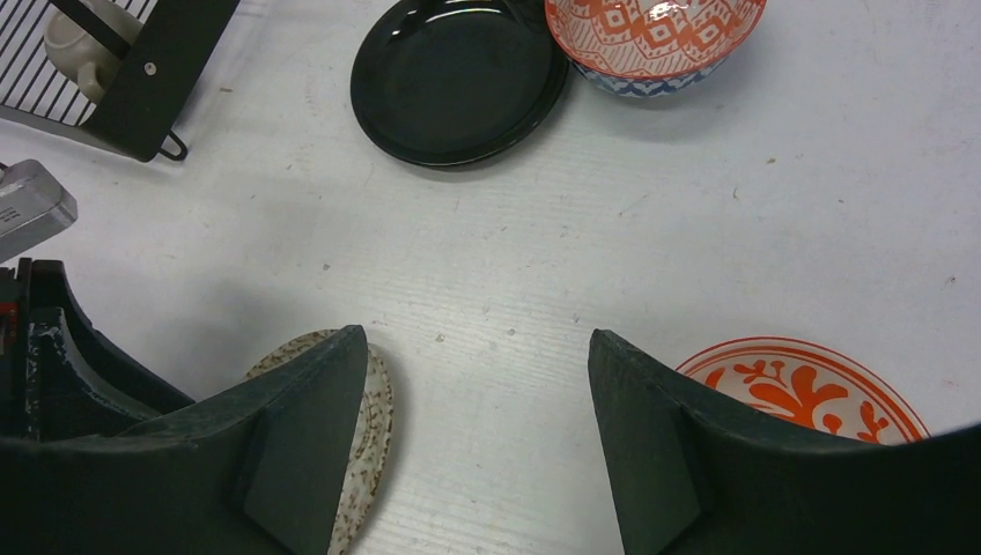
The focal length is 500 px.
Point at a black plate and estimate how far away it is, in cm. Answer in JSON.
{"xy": [461, 64], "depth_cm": 34.7}
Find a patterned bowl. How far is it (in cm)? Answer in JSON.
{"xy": [644, 46], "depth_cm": 31.9}
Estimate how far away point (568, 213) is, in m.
0.31
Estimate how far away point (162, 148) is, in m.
0.37
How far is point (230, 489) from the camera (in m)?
0.07
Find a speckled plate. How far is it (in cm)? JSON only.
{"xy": [373, 430], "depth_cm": 28.8}
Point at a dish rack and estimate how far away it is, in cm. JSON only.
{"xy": [124, 124], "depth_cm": 33.4}
